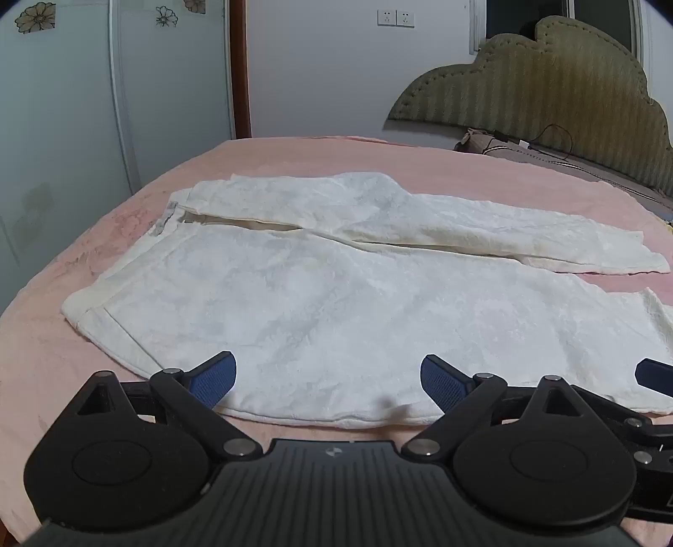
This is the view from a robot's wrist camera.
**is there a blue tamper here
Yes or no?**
No.

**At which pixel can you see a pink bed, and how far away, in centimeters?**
(x=84, y=235), 34.6 cm

